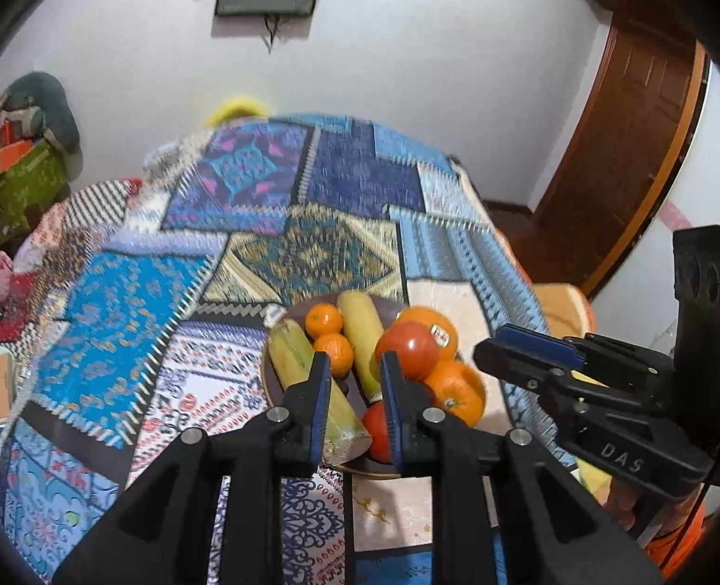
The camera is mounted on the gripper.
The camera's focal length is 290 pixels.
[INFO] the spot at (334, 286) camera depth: 316 millimeters.
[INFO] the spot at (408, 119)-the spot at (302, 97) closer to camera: The spot at (302, 97).
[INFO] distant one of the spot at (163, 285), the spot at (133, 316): The spot at (163, 285).
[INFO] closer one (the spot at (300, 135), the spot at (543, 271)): The spot at (300, 135).
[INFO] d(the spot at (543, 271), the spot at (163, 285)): 2007 millimeters.
